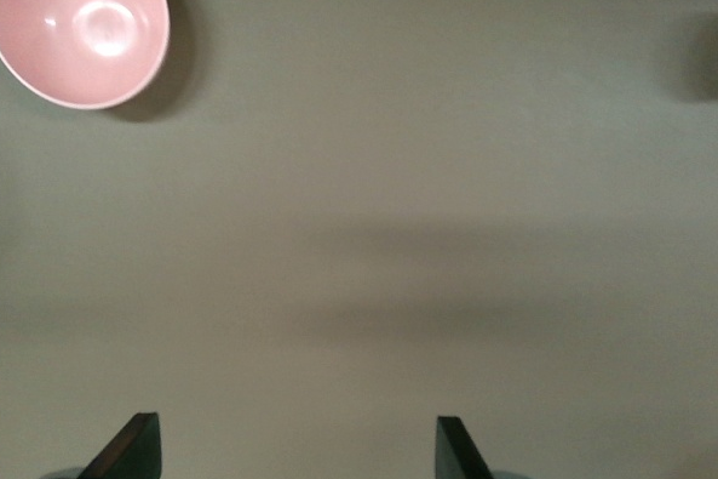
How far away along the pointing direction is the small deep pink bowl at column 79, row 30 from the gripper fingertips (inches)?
about 10.3 inches
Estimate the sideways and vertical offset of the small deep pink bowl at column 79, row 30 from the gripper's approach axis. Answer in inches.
left: 8.0 inches / up: 8.8 inches
